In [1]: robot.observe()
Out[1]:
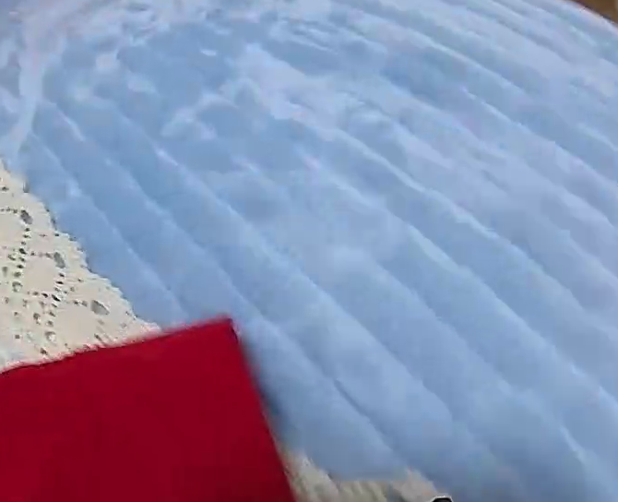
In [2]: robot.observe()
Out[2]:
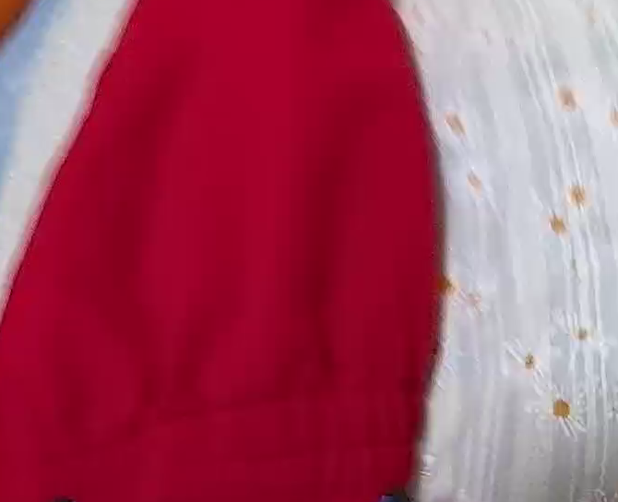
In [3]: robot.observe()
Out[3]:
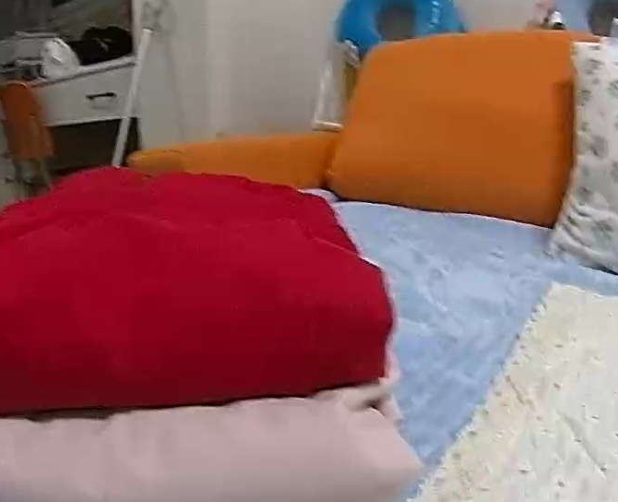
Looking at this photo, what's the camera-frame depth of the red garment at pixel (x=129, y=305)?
24.4 centimetres.

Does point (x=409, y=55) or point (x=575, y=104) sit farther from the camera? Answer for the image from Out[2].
Point (x=409, y=55).

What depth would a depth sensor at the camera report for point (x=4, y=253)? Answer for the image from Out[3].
26.4 centimetres.

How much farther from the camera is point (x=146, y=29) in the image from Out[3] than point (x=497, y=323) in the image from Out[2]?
117.2 centimetres.

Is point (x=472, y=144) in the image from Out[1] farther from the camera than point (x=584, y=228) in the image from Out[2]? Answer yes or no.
Yes.

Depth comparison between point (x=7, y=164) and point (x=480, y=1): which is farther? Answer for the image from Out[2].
Point (x=7, y=164).

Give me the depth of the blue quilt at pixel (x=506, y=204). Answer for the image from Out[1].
19.1 centimetres.

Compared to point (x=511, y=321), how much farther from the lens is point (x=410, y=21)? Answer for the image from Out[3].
76.0 centimetres.

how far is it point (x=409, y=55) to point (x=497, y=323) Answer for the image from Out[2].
13.6 centimetres.

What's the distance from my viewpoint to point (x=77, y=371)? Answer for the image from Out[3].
23.6 centimetres.

